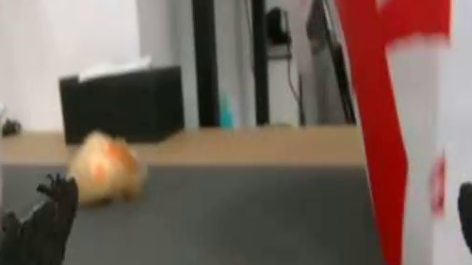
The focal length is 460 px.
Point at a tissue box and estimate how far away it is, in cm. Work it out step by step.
Location: (135, 106)
Edge pixels: (62, 112), (182, 102)
Size in the image = √((182 − 62)² + (112 − 102)²) = 120 px
True size ≈ 22.5 cm
Depth = focal length × true size / size in the image = 460 × 22.5 / 120 = 86.2 cm
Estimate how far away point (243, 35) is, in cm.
156.4
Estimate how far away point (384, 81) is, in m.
0.255
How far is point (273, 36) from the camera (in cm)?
218.4
